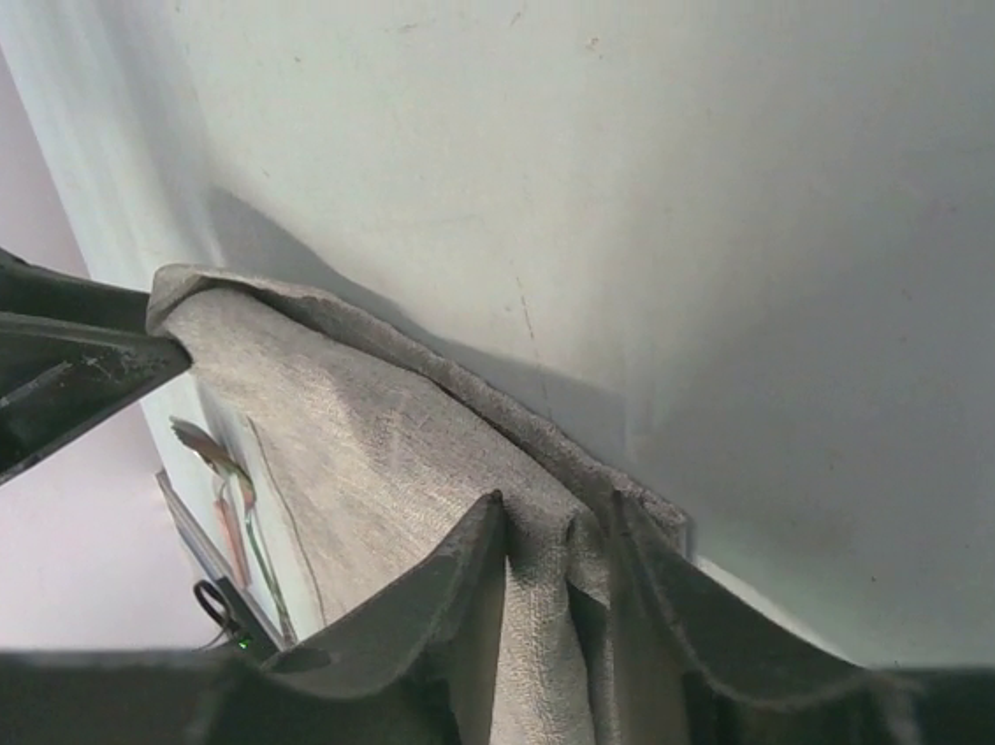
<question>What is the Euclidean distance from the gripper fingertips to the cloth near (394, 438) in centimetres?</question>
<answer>About 5.5cm.</answer>
